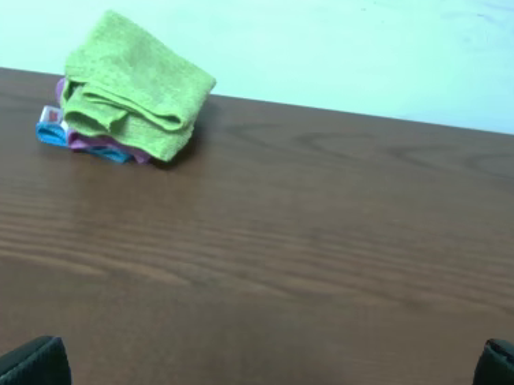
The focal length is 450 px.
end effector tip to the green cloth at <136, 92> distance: 36.5 cm
